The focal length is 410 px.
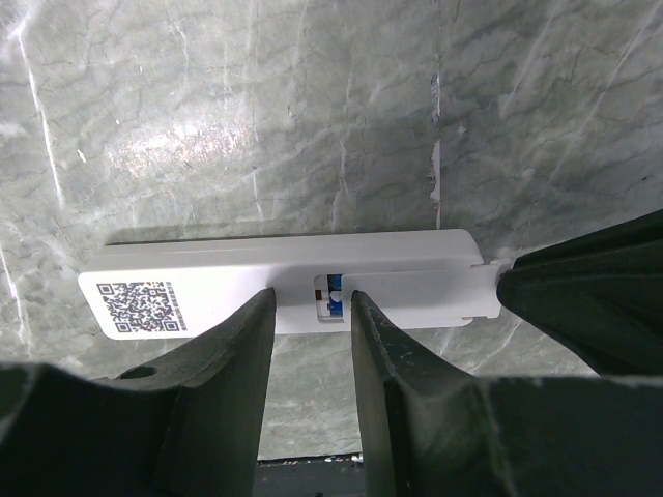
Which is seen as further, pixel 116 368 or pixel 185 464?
pixel 116 368

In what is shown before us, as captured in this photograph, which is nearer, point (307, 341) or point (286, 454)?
point (307, 341)

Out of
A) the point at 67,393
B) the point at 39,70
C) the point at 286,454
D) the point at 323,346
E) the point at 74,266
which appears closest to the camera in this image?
the point at 67,393

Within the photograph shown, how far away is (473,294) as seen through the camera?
0.150 m

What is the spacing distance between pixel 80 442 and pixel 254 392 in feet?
0.247

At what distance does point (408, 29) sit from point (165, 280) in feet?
0.384

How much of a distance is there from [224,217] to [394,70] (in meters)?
0.081

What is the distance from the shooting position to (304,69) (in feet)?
0.419

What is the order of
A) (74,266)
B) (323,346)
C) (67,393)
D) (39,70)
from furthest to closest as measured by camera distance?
(323,346) > (74,266) > (39,70) > (67,393)

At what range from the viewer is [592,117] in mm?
136

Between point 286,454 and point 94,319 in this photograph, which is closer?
point 94,319

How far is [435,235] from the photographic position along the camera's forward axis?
15.3 centimetres

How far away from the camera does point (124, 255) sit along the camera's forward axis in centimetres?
15.4

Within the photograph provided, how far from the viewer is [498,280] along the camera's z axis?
146mm

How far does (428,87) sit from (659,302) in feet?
0.291

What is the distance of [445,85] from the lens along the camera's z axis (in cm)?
13.1

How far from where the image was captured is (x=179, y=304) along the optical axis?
0.153 meters

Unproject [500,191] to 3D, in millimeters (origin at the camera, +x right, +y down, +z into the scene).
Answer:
(64, -23, 151)

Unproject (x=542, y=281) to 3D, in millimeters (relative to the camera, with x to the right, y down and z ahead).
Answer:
(66, 9, 125)

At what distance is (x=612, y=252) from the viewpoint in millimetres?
111

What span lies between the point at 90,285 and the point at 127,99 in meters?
0.069

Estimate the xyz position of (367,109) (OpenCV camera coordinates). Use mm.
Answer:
(12, -47, 135)

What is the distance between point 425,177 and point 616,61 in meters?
0.068
